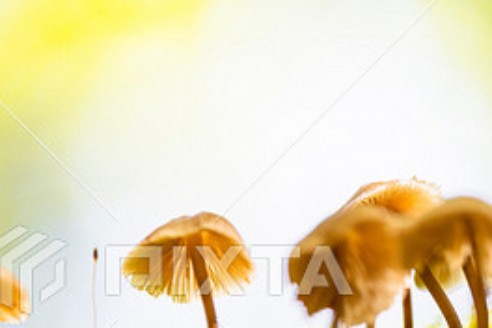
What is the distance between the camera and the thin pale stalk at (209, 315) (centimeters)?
That's 15.5 cm.
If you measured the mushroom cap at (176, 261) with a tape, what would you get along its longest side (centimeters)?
It's about 2.2 cm long.
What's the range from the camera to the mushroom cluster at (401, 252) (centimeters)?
Close to 12.9 cm.
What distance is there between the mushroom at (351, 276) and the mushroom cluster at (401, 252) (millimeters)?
Straight line: 8 mm.
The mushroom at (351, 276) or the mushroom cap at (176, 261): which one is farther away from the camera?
I'd go with the mushroom cap.
